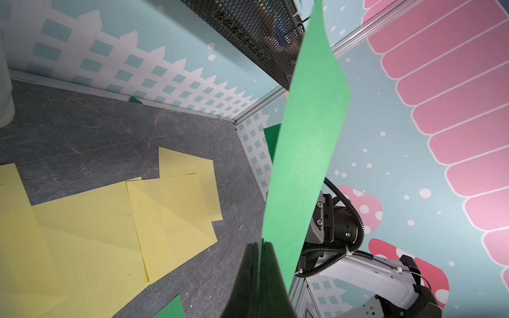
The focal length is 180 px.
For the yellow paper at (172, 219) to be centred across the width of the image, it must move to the right.
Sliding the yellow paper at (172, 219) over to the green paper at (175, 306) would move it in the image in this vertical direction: down.
